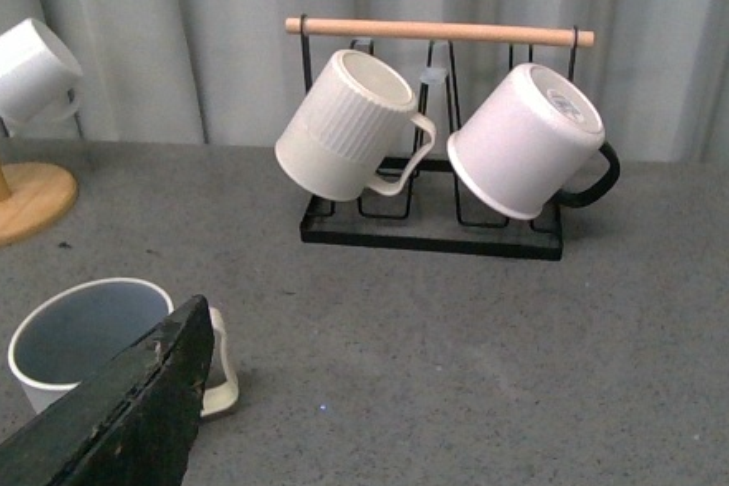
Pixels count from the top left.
Query: Left or right of the gripper: the mug at (x=357, y=108)?
a: left
b: right
Result: a: left
Query: How far does the hand have to reach forward to get level with the mug at (x=357, y=108)?
a: 69 cm
b: 130 cm
c: 36 cm
Result: c: 36 cm
